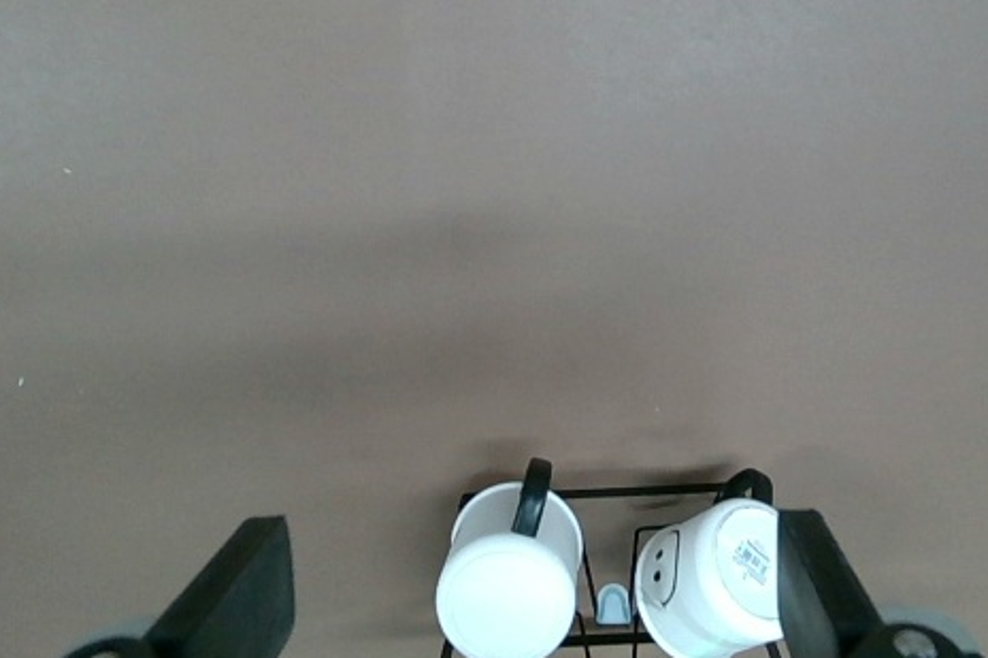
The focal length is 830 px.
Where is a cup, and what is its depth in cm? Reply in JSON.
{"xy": [507, 580], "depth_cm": 50.6}
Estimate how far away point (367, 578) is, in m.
0.666
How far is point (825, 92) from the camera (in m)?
0.612
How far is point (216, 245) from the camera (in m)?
0.625
